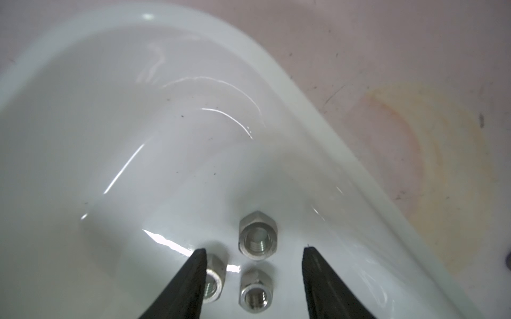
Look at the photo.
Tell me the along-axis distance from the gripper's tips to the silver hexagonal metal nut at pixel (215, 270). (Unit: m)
0.010 m

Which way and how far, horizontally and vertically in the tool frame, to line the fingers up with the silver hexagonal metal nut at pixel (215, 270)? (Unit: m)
left: 0.025 m; down: 0.026 m

